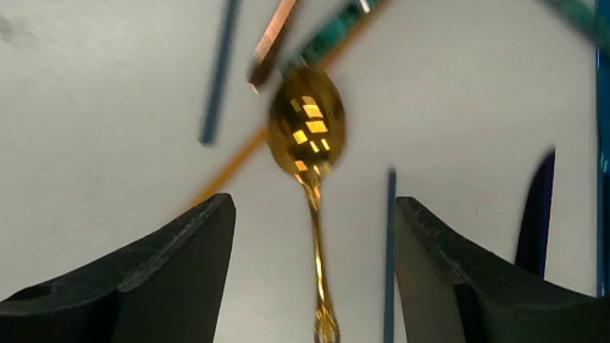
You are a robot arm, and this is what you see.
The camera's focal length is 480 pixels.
- fingertips → the gold spoon near x=306, y=119 (mm): 90
